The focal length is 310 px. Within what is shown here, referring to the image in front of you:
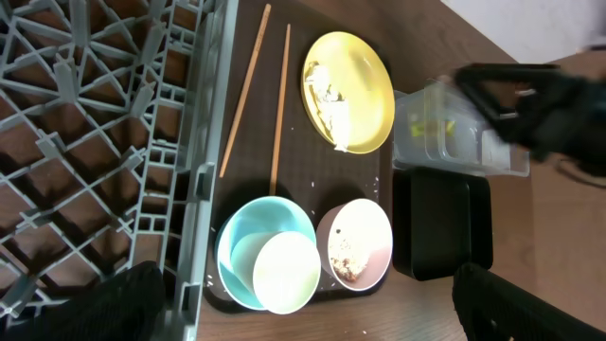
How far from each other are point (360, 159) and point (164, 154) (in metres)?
0.287

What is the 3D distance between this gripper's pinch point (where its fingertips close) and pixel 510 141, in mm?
250

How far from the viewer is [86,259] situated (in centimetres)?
26.4

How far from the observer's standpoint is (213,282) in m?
0.338

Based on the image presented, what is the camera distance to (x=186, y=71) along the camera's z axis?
1.100ft

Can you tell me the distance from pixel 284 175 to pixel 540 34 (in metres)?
0.803

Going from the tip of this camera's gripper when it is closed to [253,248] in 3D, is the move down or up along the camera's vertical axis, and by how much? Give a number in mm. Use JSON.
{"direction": "down", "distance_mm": 42}

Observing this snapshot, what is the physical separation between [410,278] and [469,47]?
56.2 centimetres

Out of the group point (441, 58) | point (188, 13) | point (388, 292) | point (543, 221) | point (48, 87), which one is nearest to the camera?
point (48, 87)

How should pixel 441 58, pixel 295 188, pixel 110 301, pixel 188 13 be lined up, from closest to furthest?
pixel 110 301, pixel 188 13, pixel 295 188, pixel 441 58

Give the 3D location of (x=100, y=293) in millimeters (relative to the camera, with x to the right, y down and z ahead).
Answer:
(-50, 30, 74)

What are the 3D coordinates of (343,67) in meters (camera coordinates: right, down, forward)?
(0.058, -0.159, 0.473)

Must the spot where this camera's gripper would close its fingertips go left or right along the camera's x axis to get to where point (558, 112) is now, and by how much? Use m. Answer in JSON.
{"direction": "right", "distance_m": 0.199}

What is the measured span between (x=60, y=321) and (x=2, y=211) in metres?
0.268

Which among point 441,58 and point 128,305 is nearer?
point 128,305

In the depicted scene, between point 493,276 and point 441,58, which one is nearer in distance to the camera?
point 493,276

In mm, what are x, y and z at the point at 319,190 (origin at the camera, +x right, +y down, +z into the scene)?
(20, 28, 432)

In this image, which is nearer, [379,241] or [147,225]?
[147,225]

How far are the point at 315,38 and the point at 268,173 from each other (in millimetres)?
217

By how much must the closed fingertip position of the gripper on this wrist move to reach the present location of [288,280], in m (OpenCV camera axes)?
(-0.015, 0.071, 0.199)

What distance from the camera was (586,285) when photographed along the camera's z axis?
0.766 m

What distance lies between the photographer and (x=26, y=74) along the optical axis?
259 millimetres

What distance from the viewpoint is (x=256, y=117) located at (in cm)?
38.5

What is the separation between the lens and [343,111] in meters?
0.465

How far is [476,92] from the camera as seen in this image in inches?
10.84

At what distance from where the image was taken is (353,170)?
1.552ft

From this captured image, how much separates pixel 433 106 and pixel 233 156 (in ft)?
1.024
